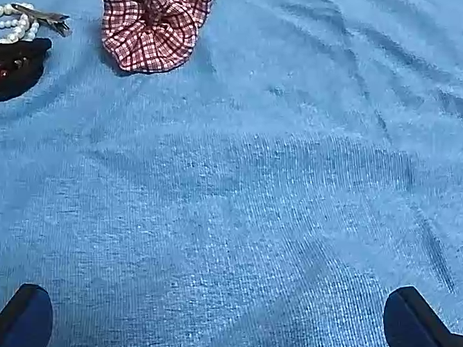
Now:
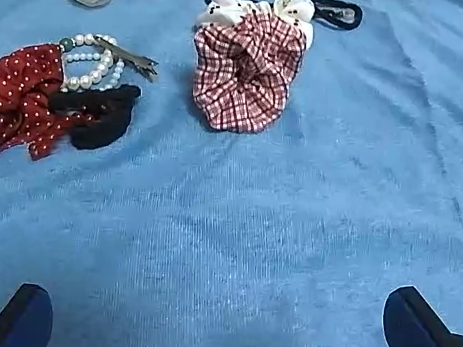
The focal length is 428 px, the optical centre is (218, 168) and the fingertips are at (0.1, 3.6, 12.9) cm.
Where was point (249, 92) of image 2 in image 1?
[157, 33]
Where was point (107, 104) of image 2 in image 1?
[20, 59]
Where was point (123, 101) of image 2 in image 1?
[34, 53]
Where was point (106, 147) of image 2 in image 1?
[19, 97]
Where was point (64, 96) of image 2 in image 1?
out of view
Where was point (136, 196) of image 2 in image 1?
[48, 139]
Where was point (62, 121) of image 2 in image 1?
out of view
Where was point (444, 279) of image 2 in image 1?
[374, 193]
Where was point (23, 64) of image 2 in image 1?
out of view
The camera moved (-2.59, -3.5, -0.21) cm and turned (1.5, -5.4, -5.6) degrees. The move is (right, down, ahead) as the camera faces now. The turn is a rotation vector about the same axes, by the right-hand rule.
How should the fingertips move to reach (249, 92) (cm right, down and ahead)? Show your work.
In image 1: (157, 33)
Lens distortion: too large to triangulate
Depth: about 27.8 cm
Right of the camera = (x - centre x) * depth / focal length = (249 - 218) * 27.8 / 428 = 2.0 cm
Down from the camera = (y - centre y) * depth / focal length = (92 - 168) * 27.8 / 428 = -4.9 cm
From the fingertips = (right, down, depth) - fingertips = (2.0, -4.9, 27.8) - (0.1, 3.6, 12.9) = (1.9, -8.5, 14.9) cm
Between the fingers? no
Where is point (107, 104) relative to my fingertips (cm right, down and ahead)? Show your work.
In image 1: (20, 59)
Lens distortion: too large to triangulate
Depth: about 25.6 cm
Right of the camera: about -6.9 cm
Down from the camera: about -3.9 cm
From the fingertips = (right, down, depth) - fingertips = (-6.9, -3.9, 25.6) - (0.1, 3.6, 12.9) = (-7.0, -7.5, 12.7) cm
Between the fingers? no
